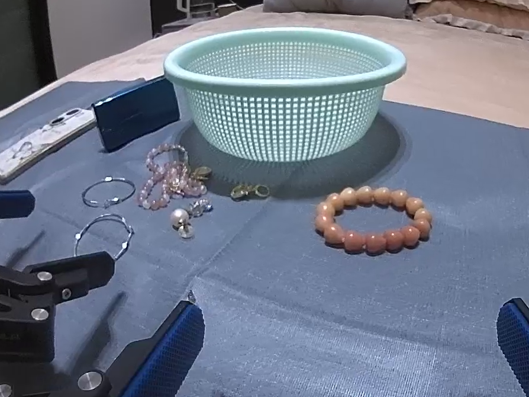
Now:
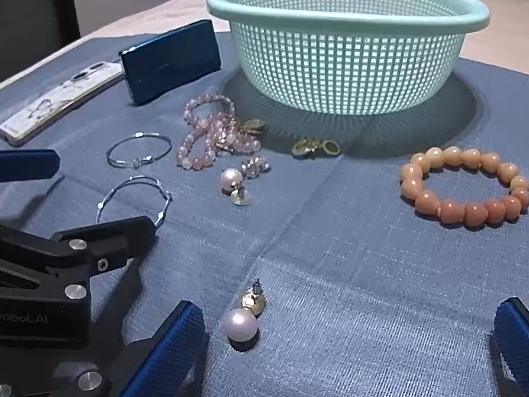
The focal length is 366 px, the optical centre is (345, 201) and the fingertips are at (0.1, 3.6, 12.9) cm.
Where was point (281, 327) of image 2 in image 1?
[209, 328]
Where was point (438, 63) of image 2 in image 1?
[359, 112]
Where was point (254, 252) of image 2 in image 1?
[193, 273]
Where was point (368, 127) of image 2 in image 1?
[297, 171]
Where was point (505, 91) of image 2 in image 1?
[429, 130]
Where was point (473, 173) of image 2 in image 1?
[383, 208]
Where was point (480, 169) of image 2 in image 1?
[390, 204]
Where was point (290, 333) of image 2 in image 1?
[215, 332]
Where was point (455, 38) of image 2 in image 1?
[373, 90]
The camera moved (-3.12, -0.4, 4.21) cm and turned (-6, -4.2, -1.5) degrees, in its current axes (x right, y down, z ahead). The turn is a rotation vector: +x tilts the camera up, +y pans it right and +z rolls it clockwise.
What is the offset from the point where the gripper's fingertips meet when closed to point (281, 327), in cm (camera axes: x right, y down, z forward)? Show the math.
In image 1: (209, 328)
Lens distortion: too large to triangulate
Estimated depth ≈ 12.7 cm
Right of the camera ≈ -2.3 cm
Down from the camera ≈ 4.6 cm
From the fingertips = (right, down, depth) − fingertips = (-2.3, 4.6, 12.7) − (0.1, 3.6, 12.9) = (-2.4, 1.0, -0.2) cm
If I closed now, would that point be between the fingertips? maybe
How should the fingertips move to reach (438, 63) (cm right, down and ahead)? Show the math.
In image 1: (359, 112)
Lens distortion: too large to triangulate
Estimated depth ≈ 21.5 cm
Right of the camera ≈ 5.9 cm
Down from the camera ≈ -8.7 cm
From the fingertips = (right, down, depth) − fingertips = (5.9, -8.7, 21.5) − (0.1, 3.6, 12.9) = (5.8, -12.3, 8.6) cm
If I closed now, would that point be between the fingertips? no
